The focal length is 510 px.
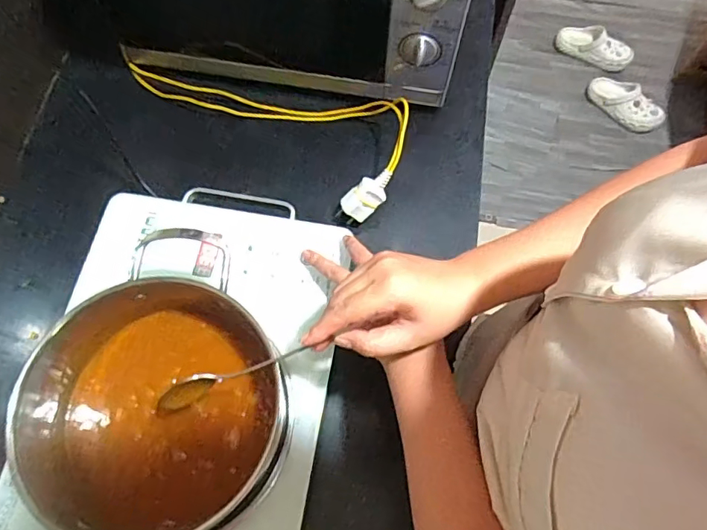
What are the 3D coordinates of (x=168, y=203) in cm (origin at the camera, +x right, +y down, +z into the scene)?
(-20.7, -6.9, 56.6)

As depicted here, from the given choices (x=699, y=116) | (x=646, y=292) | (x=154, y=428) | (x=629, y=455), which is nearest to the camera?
(x=629, y=455)

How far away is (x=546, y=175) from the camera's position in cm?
157.6

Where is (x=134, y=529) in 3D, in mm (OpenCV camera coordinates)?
(-183, 221, 421)

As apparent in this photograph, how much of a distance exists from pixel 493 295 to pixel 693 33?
1.819m

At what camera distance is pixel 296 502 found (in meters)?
0.481

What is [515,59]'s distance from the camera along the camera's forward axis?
1704 millimetres

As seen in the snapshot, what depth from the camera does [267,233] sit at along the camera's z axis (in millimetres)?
553

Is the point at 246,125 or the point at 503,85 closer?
the point at 246,125

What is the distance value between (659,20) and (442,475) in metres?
1.969

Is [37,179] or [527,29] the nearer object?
[37,179]

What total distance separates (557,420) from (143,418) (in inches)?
14.70

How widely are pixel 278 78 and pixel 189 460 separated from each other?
485 millimetres

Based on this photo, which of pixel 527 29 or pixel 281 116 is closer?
pixel 281 116

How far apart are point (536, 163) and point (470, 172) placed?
1061 millimetres

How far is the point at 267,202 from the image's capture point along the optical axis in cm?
58.7

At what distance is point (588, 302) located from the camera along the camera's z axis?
0.829 ft

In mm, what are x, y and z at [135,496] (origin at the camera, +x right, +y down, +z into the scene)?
(-187, 198, 433)

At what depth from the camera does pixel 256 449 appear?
459mm

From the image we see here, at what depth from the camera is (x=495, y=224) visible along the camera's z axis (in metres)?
1.504

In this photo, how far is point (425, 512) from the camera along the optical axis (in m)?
0.368

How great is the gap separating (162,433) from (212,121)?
40.6cm

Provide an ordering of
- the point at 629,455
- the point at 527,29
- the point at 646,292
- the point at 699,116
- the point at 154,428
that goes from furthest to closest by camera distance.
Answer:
1. the point at 527,29
2. the point at 699,116
3. the point at 154,428
4. the point at 646,292
5. the point at 629,455
